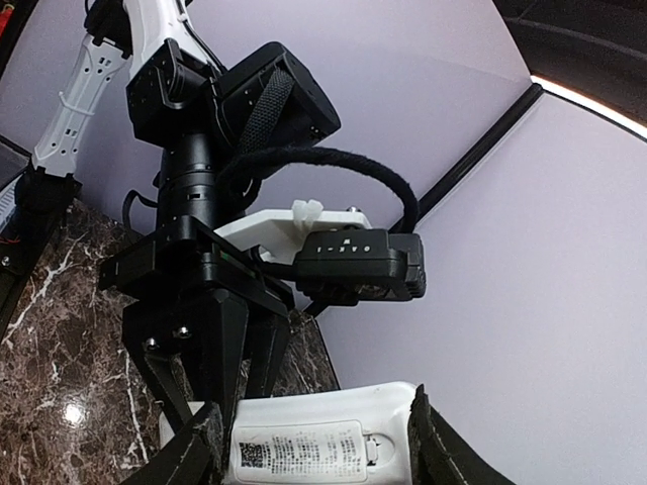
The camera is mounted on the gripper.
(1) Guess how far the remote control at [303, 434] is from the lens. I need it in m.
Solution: Maybe 0.116m.
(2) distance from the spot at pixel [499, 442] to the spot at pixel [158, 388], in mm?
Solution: Just about 639mm.
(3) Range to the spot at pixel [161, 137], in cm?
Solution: Looks like 21.8cm.
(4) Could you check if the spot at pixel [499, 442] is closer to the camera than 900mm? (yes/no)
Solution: Yes
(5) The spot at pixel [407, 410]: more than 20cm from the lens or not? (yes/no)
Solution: No
